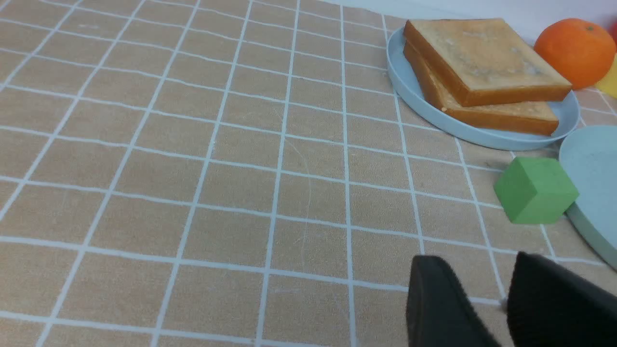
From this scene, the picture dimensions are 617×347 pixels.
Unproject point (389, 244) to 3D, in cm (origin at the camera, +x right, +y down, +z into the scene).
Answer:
(4.9, 4.1, 27.3)

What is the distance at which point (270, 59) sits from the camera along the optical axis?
1.274ft

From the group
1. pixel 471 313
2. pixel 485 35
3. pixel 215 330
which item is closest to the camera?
pixel 471 313

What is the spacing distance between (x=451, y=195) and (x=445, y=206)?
0.014 m

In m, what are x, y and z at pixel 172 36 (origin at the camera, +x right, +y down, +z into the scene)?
(-0.121, -0.124, 0.381)

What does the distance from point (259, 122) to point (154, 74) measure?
9.3 centimetres

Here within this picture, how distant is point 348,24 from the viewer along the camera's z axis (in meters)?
0.462

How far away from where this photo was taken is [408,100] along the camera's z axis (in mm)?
371

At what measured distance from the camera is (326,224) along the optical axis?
0.899 ft

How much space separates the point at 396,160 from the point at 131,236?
19.1 cm

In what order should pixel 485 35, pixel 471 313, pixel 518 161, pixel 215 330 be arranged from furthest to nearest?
pixel 485 35 > pixel 518 161 > pixel 215 330 > pixel 471 313

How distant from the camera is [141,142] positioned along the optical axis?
289 mm

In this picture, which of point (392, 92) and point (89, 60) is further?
point (392, 92)

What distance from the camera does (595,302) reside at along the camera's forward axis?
9.2cm

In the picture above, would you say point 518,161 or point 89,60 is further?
point 89,60

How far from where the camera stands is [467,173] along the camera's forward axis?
1.100 feet

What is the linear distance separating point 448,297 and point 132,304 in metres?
0.173

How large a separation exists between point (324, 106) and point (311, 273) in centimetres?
15.8

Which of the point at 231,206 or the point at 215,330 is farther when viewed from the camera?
the point at 231,206

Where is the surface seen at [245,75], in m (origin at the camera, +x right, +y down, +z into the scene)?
(-0.055, -0.087, 0.364)

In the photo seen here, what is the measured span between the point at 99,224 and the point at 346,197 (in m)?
0.150

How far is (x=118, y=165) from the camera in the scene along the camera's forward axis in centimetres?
27.3

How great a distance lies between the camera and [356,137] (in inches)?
13.31
